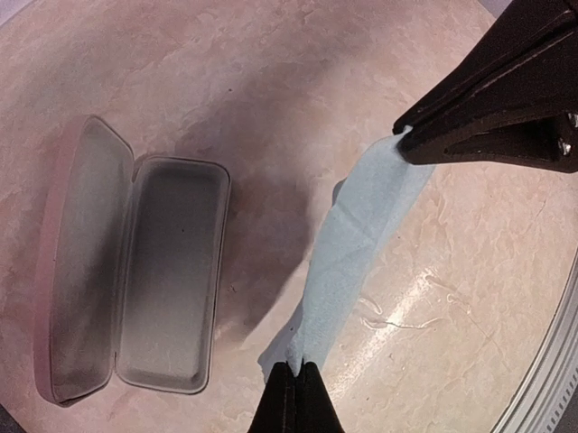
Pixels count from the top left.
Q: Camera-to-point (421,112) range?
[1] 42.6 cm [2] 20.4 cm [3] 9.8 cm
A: 3
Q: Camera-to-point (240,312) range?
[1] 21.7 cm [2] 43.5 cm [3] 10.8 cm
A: 1
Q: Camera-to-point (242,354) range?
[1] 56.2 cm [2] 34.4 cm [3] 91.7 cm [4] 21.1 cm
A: 4
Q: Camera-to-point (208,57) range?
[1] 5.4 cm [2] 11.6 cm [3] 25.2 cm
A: 3
